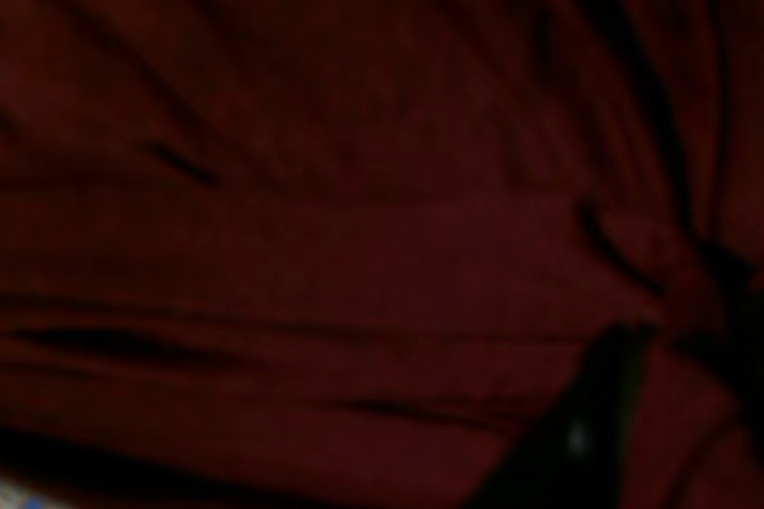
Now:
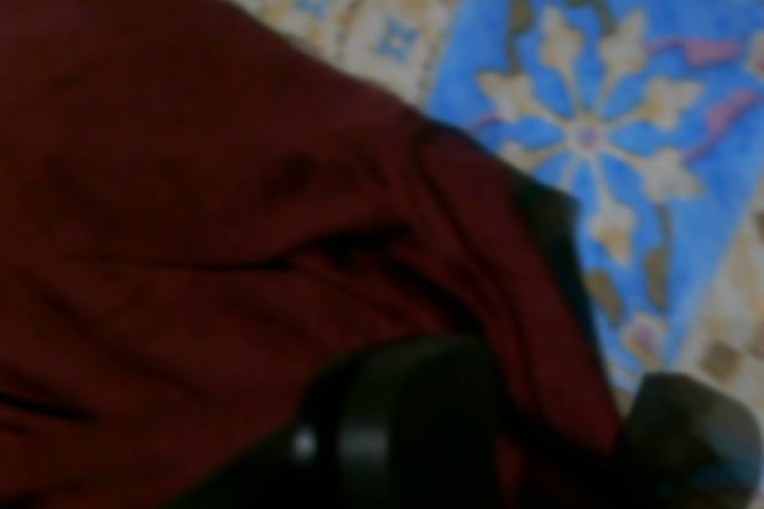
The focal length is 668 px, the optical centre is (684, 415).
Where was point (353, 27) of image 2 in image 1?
out of view
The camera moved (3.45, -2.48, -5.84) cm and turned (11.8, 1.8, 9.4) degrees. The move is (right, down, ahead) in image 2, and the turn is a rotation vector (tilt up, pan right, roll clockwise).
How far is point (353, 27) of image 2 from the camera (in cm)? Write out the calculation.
Same point in image 1: out of view, so can't triangulate
Depth ≈ 17.1 cm
